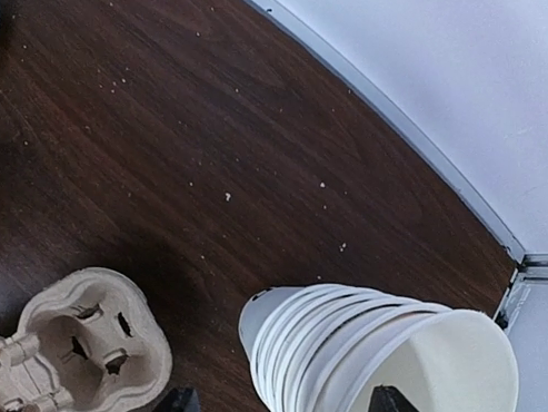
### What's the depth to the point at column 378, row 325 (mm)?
126 millimeters

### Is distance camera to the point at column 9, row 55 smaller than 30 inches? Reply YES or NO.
YES

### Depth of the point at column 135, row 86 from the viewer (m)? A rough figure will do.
0.30 meters

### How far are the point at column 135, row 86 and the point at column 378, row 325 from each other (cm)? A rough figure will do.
28 centimeters

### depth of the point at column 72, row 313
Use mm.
254 millimeters

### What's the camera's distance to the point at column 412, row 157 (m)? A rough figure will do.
0.37 meters

